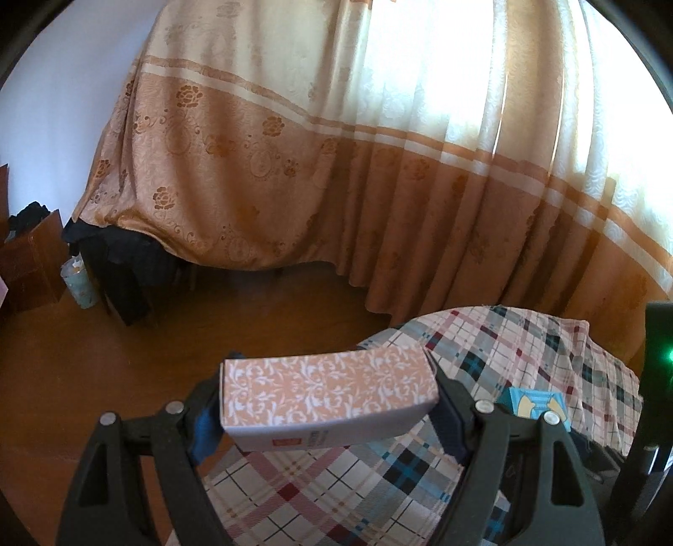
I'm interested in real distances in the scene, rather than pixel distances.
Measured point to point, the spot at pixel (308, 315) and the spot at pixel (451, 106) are 955 mm apart.
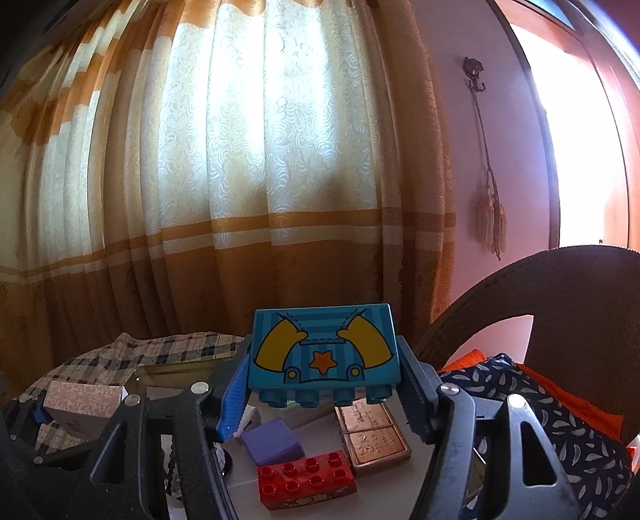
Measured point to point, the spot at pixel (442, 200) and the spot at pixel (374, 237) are 147 mm apart.
